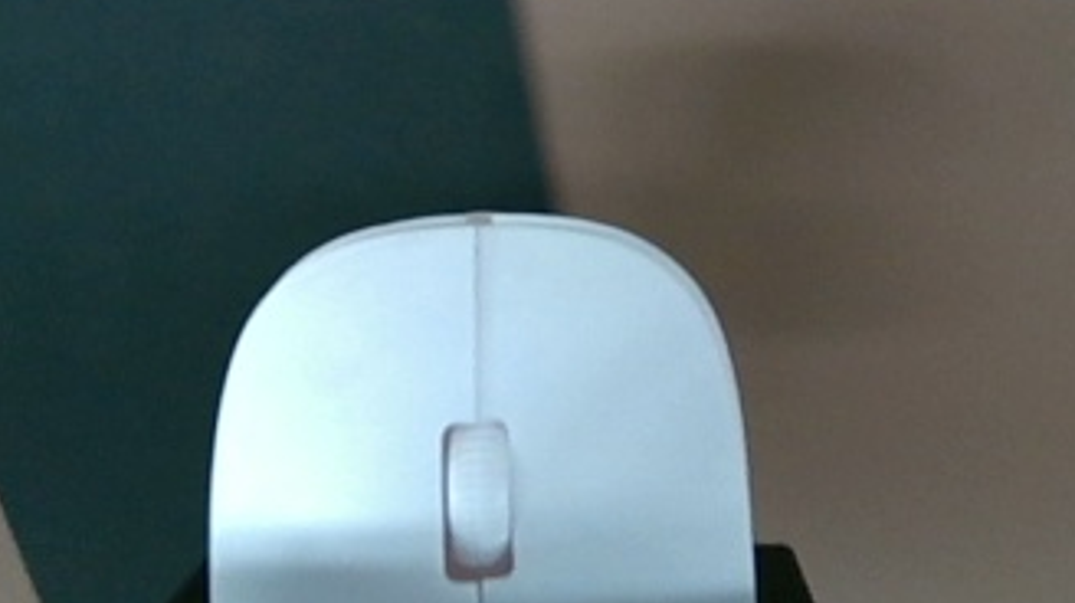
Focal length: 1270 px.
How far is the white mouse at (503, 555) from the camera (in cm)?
13.7
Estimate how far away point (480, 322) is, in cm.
13.8
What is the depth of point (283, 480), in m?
0.136
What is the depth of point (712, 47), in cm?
26.5
